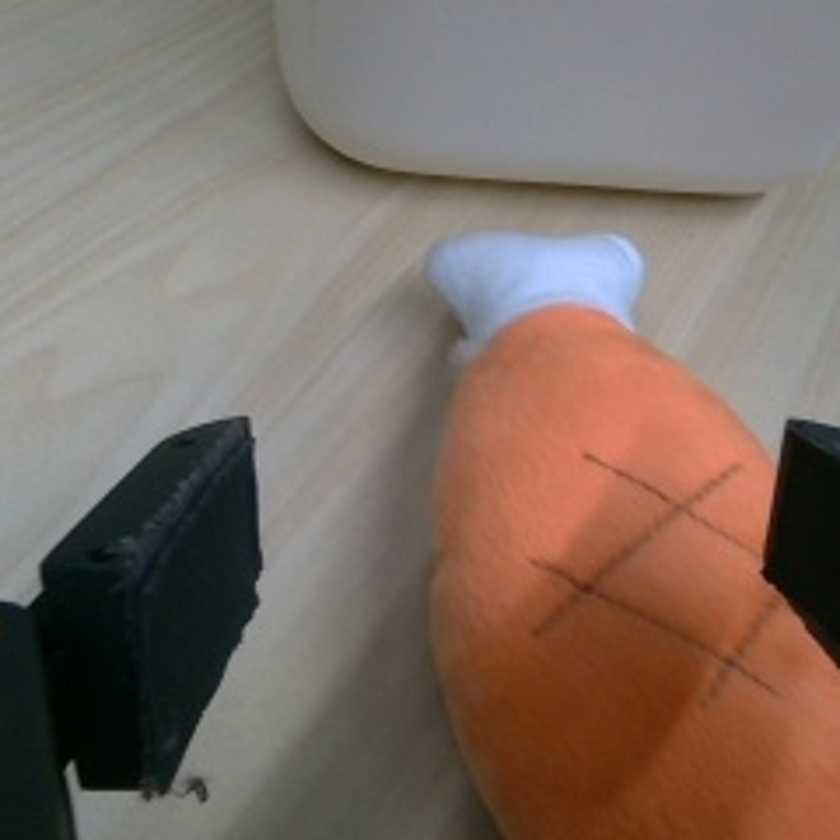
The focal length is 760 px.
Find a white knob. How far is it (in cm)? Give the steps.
Location: (540, 274)
Edge pixels: (447, 302), (642, 261)
Span in pixels = sqrt((642 - 447)^2 + (302 - 261)^2) = 199 px
Physical span ≈ 4.8 cm
Distance = focal length * physical span / span in pixels = 760 * 4.8 / 199 = 18.3 cm
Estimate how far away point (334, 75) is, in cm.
18.7
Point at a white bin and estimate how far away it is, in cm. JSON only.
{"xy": [617, 82], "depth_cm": 18.8}
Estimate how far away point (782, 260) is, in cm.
23.4
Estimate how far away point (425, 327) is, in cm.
19.4
